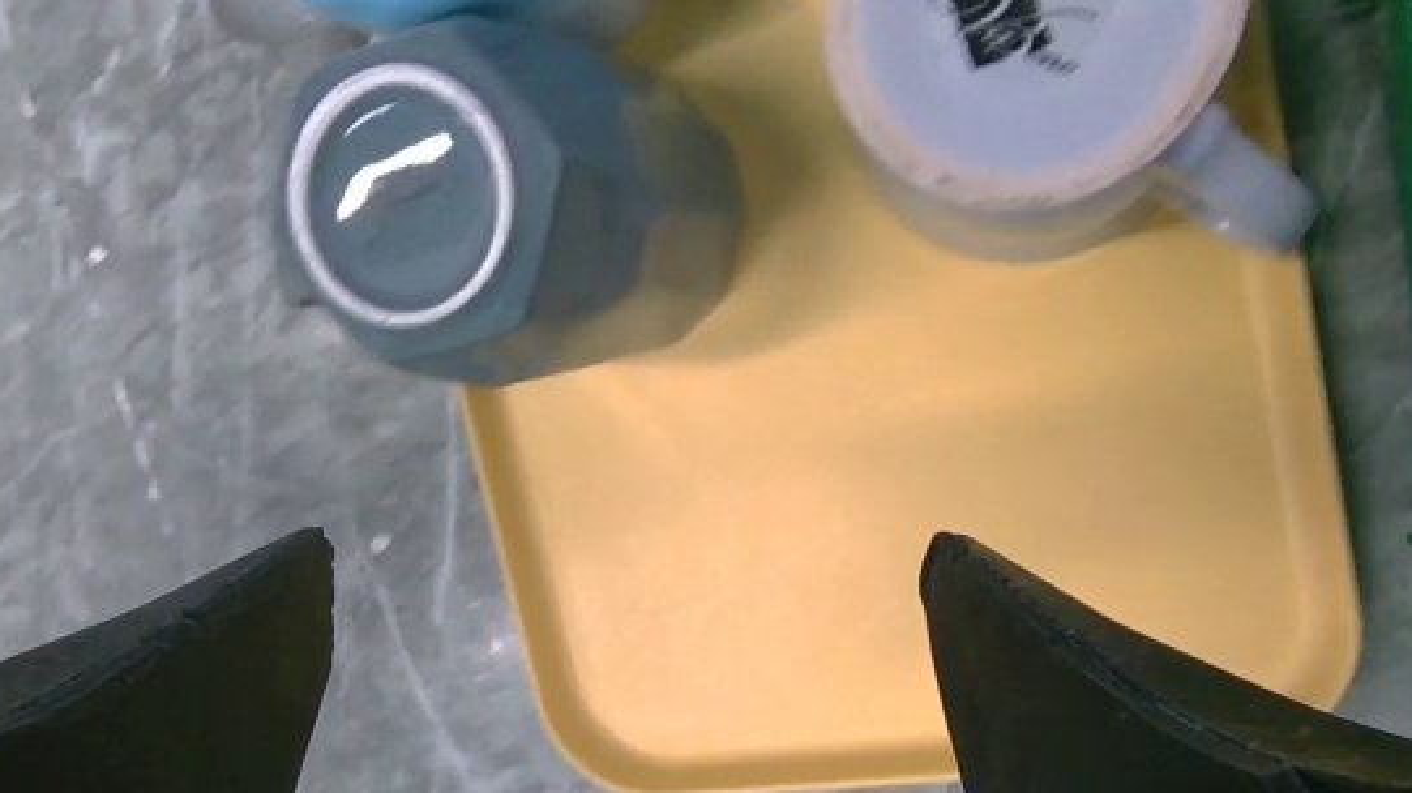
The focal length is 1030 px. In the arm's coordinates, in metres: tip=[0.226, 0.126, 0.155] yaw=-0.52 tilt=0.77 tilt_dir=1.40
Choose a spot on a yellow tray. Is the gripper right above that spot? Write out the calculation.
Yellow tray: at (716, 509)
Spot straight below the gripper: (816, 417)
Offset right in the picture: about -0.029 m
Offset up in the picture: about -0.028 m
Picture right, in the arm's axes = (cos(yaw), sin(yaw)) = (cos(-0.52), sin(-0.52)) = (0.868, -0.497)
Picture up, in the arm's axes = (-sin(yaw), cos(yaw)) = (0.497, 0.868)
Move = offset right * picture right + offset up * picture up = -0.029 * (0.868, -0.497) + (-0.028) * (0.497, 0.868) = (-0.039, -0.010) m
Target = tip + move = (0.226, 0.126) + (-0.039, -0.010) = (0.187, 0.116) m
Distance to move = sqrt((-0.039)^2 + (-0.010)^2) = 0.040 m
Lined up (within 0.02 m)? 0.040 >= 0.02, so no
